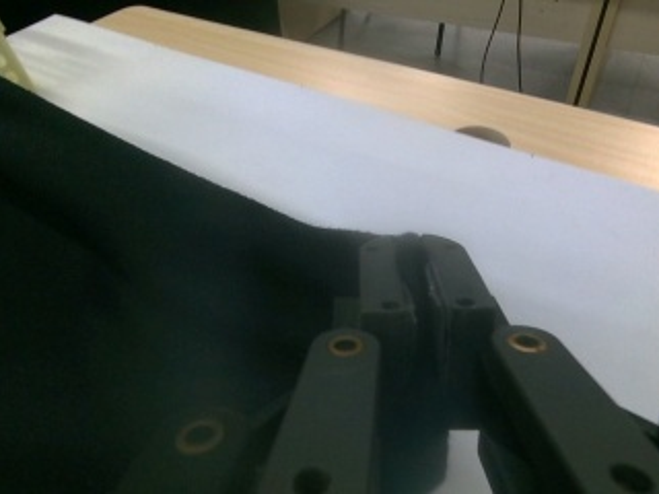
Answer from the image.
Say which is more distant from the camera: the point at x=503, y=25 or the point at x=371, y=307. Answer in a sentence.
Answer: Checking the point at x=503, y=25 against the point at x=371, y=307, the farther from the camera turns out to be the point at x=503, y=25.
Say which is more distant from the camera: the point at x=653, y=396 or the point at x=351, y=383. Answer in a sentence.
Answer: Checking the point at x=653, y=396 against the point at x=351, y=383, the farther from the camera turns out to be the point at x=653, y=396.
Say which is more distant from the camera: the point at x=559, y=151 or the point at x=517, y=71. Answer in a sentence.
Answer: Checking the point at x=559, y=151 against the point at x=517, y=71, the farther from the camera turns out to be the point at x=517, y=71.
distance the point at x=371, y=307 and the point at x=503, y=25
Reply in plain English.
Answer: Straight-line distance, the point at x=371, y=307 to the point at x=503, y=25: 139.9 cm.
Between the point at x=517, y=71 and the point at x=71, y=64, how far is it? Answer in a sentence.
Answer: The distance of the point at x=71, y=64 from the point at x=517, y=71 is about 151.0 cm.
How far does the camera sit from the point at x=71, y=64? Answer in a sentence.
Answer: The distance between the lens and the point at x=71, y=64 is 47.7 cm.
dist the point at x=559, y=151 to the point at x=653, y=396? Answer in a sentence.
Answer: The vector from the point at x=559, y=151 to the point at x=653, y=396 has a length of 19.2 cm.
